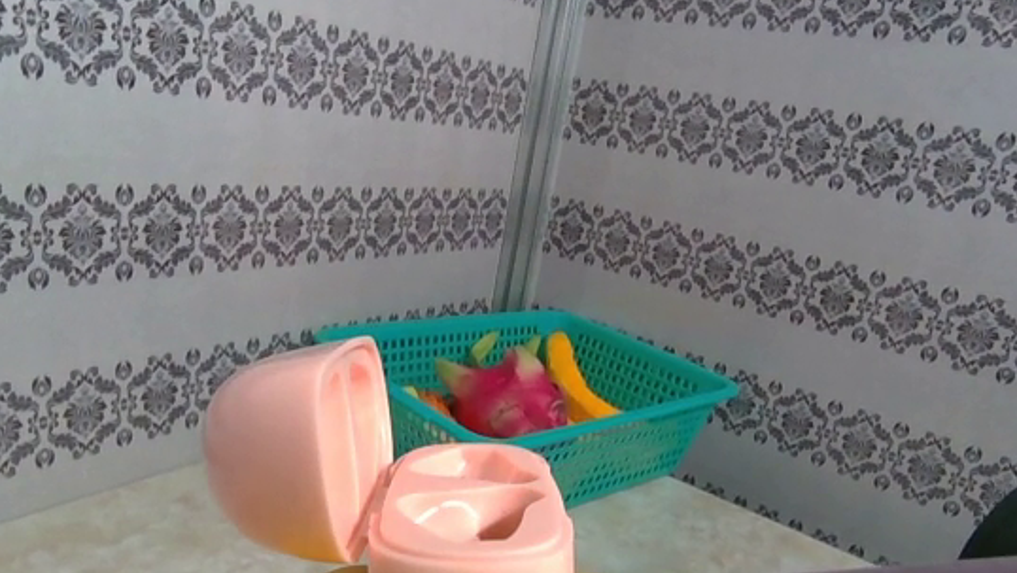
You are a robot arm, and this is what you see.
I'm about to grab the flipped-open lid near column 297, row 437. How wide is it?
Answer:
0.9 inches.
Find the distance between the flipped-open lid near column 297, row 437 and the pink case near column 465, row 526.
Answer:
0.8 inches.
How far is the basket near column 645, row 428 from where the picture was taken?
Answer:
25.6 inches.
